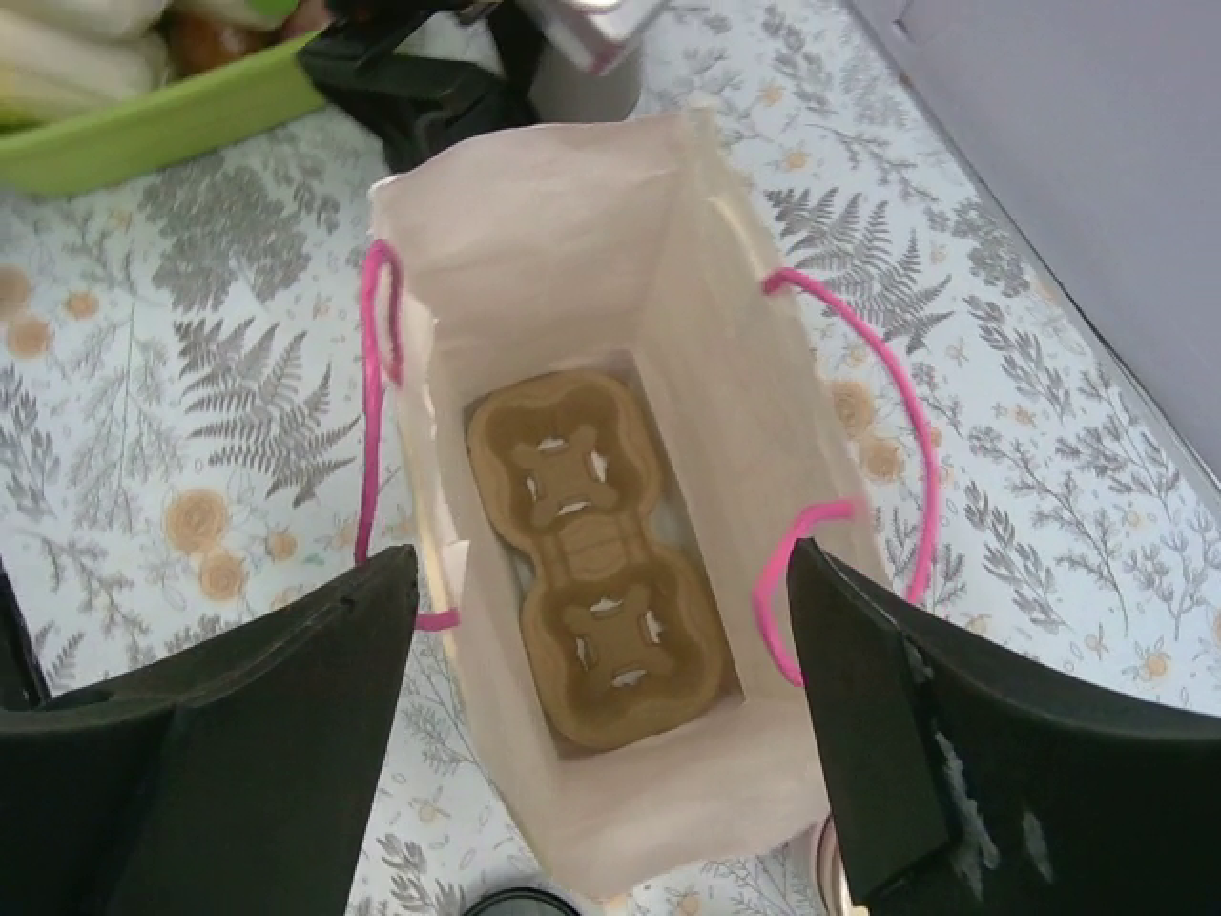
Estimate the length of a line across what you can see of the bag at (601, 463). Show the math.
True size ≈ 22.8 cm
Edges: (535, 128), (681, 863)
Size in the image = √((681 - 535)² + (863 - 128)²) = 749 px
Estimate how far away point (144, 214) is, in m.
0.519
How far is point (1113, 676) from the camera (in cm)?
46.8
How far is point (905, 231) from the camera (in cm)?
53.9
